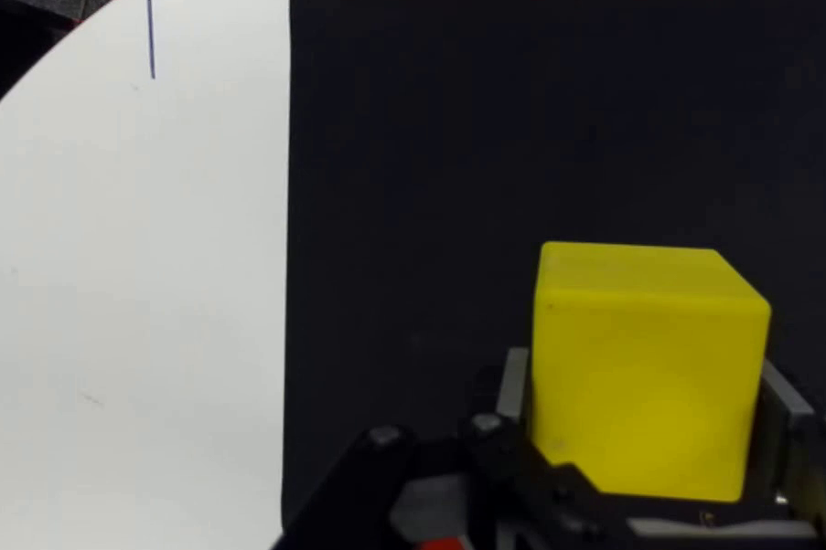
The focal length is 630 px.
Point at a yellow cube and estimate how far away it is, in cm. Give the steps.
Position in the image: (648, 315)
Edges: (532, 362), (758, 378)
Span in pixels = √((758 - 532)² + (378 - 362)²) = 227 px
Physical span ≈ 5.2 cm
Depth = focal length · physical span / span in pixels = 630 · 5.2 / 227 = 14.4 cm
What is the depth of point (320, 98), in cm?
40.6
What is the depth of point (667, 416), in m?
0.15
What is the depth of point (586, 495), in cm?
9.7
